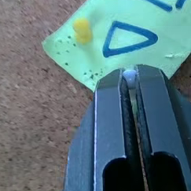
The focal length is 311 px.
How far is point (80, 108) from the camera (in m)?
0.12
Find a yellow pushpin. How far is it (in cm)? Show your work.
Pixel: (82, 29)
Opposite edges: (79, 18), (85, 43)
Size in the image = √((85 − 79)² + (43 − 18)²) = 26 px
Real size ≈ 1.2 cm
Depth = focal length × real size ÷ size in the image = 311 × 1.2 ÷ 26 = 14.4 cm
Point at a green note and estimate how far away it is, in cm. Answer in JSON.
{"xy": [149, 16], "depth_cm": 13.3}
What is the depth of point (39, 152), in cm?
12.0
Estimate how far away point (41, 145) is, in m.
0.12
